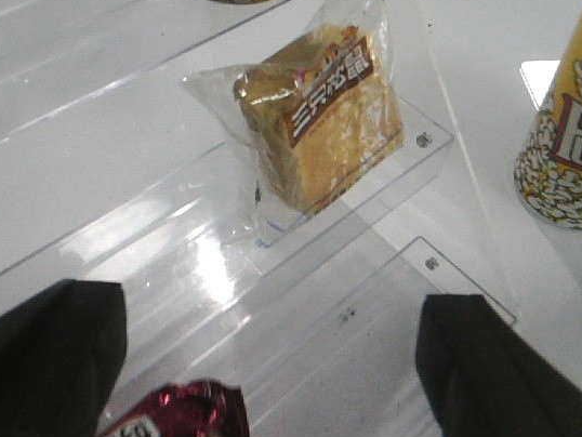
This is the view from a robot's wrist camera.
Quick one: depth of the spot at (339, 159)?
Answer:
Looking through the camera, the spot at (339, 159) is about 26.0 cm away.
At what distance from the camera does the spot at (545, 285) appear?
Answer:
Looking through the camera, the spot at (545, 285) is about 38.3 cm away.
Tell me how far into the scene the spot at (135, 256) sits, measured from the camera.
Answer:
Along the camera's viewing axis, the spot at (135, 256) is 38.6 cm out.
Which one is more in the foreground, the spot at (71, 369) or the spot at (558, 9)?
Answer:
Depth-wise, of the spot at (71, 369) and the spot at (558, 9), the nearer is the spot at (71, 369).
